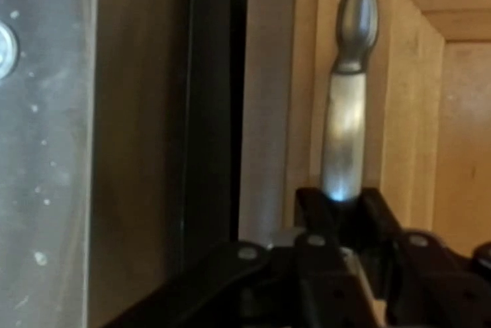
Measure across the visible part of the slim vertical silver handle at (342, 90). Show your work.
Real size ≈ 1.3 cm
Endpoints: (329, 89), (366, 92)
Size in pixels = √((366 − 329)² + (92 − 89)²) = 37 px
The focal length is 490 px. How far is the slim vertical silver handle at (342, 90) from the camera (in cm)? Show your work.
Depth = focal length × real size ÷ size in pixels = 490 × 1.3 ÷ 37 = 17.2 cm
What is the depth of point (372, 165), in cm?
17.1
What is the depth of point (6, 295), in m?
0.153
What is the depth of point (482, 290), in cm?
10.0
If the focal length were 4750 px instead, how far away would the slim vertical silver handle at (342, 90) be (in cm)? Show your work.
Depth = focal length × real size ÷ size in pixels = 4750 × 1.3 ÷ 37 = 166.9 cm
